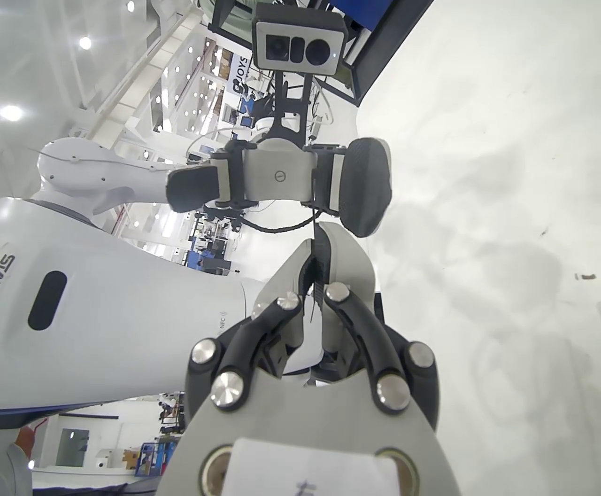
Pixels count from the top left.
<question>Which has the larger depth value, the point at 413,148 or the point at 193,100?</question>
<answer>The point at 193,100</answer>
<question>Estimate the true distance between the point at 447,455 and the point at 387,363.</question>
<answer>Approx. 22.4 cm</answer>
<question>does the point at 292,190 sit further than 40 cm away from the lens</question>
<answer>No</answer>
